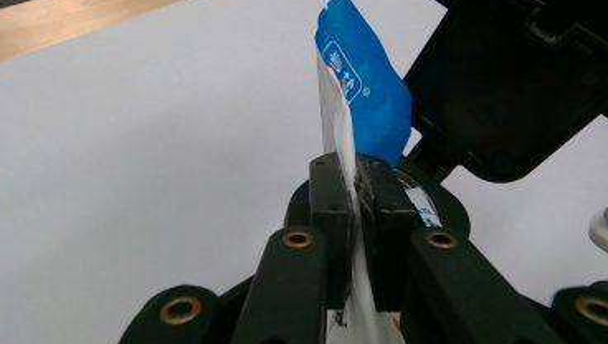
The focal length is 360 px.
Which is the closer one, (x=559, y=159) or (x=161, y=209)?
(x=161, y=209)

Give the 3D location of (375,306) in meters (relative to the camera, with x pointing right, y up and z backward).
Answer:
(0.017, -0.033, -0.086)

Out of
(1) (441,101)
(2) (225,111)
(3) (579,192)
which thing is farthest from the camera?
(3) (579,192)

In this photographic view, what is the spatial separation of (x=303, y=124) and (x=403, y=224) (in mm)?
216

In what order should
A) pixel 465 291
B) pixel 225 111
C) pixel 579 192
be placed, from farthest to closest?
pixel 579 192 > pixel 225 111 > pixel 465 291

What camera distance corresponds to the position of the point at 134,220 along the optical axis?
224 mm

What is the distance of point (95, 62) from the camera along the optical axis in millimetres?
286

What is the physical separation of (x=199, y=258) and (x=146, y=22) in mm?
225

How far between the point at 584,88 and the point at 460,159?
58mm

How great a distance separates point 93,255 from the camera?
20.9 cm

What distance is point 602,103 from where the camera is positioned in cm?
13.6

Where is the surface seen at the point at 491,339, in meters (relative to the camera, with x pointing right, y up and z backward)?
(0.026, -0.024, -0.049)

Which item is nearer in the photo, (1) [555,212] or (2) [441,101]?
(2) [441,101]

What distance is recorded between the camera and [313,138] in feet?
0.937

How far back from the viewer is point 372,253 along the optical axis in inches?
3.33

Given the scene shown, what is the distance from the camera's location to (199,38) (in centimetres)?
32.2

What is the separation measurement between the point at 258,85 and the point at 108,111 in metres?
0.116

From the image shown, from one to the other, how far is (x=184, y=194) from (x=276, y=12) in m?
0.220

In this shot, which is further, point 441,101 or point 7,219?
point 7,219

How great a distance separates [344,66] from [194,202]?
5.94 inches

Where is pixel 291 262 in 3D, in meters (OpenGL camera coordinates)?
(-0.002, -0.017, -0.068)

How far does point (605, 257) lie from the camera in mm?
278

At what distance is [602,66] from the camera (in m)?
0.132
